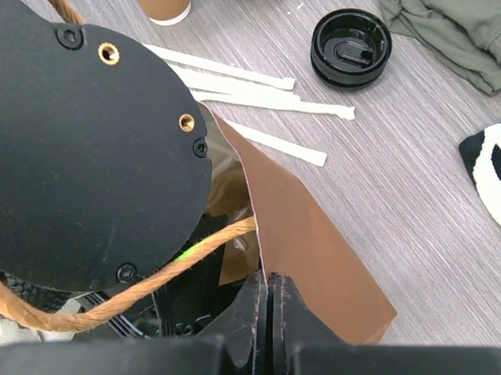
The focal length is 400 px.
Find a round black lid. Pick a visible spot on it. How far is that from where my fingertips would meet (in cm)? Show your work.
Where the fingertips would meet: pixel (272, 285), depth: about 14.9 cm
Round black lid: pixel (351, 47), depth: about 45.4 cm
Forward = object depth - fingertip depth = 45.4 - 14.9 = 30.5 cm
Right of the fingertips: about 8.6 cm
Down from the fingertips: about -23.9 cm
Distance = sqrt(forward^2 + right^2 + down^2) = sqrt(30.5^2 + 8.6^2 + (-23.9)^2) = 39.7 cm
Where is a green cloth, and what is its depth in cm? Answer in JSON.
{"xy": [492, 39], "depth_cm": 43.0}
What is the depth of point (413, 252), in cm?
41.6
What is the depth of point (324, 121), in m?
0.462
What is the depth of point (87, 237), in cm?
10.1
